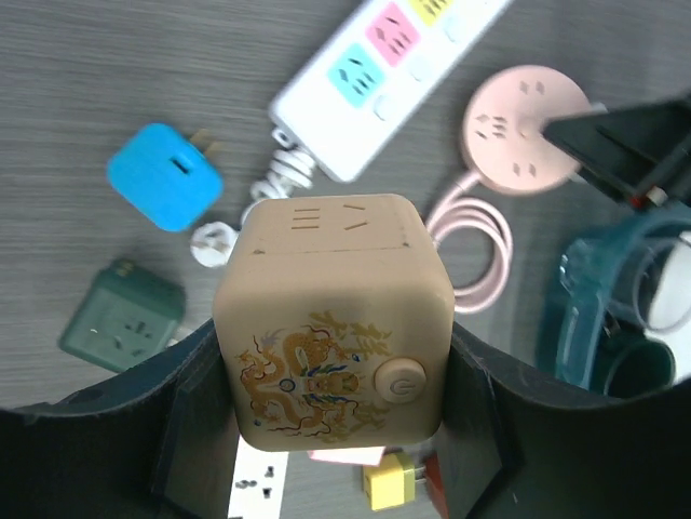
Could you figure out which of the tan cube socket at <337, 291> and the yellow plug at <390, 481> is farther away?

the yellow plug

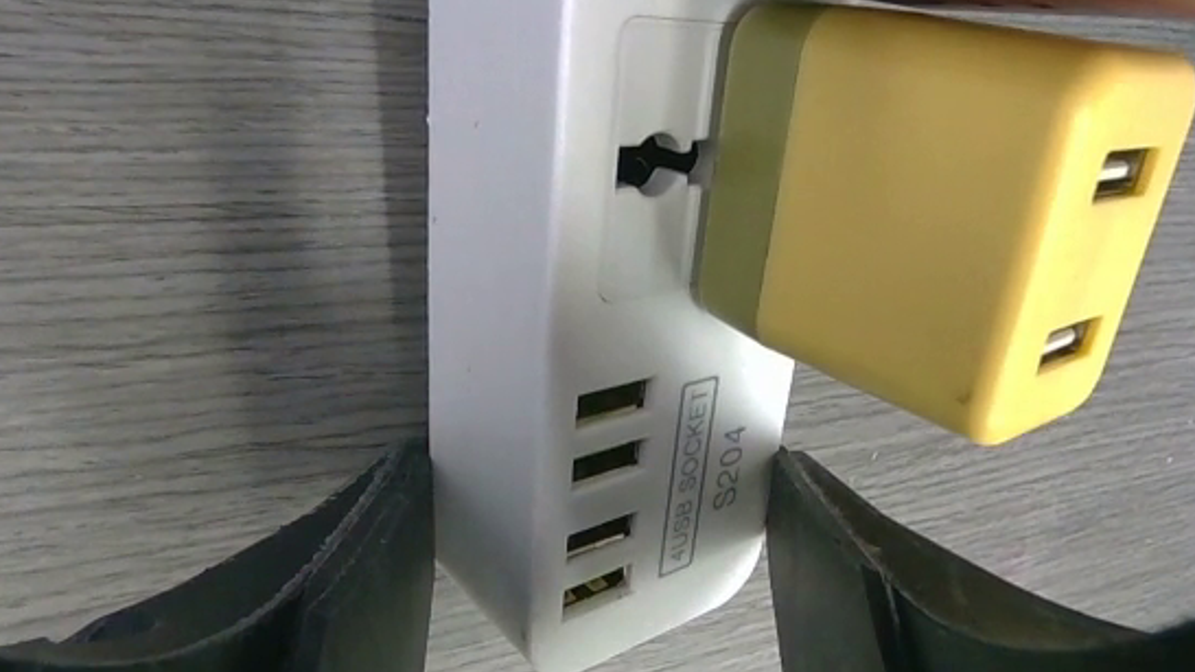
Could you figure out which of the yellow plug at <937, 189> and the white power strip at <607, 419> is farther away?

the white power strip

